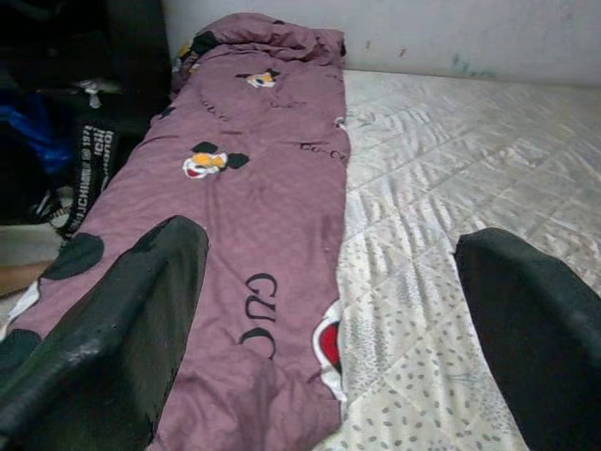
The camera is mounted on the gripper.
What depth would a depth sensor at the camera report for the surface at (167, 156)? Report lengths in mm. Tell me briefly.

The surface at (167, 156) lies at roughly 783 millimeters from the camera.

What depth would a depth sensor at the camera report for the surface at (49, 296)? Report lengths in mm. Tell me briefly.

The surface at (49, 296) lies at roughly 499 millimeters from the camera.

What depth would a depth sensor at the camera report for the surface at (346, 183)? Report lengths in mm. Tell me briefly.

The surface at (346, 183) lies at roughly 776 millimeters from the camera.

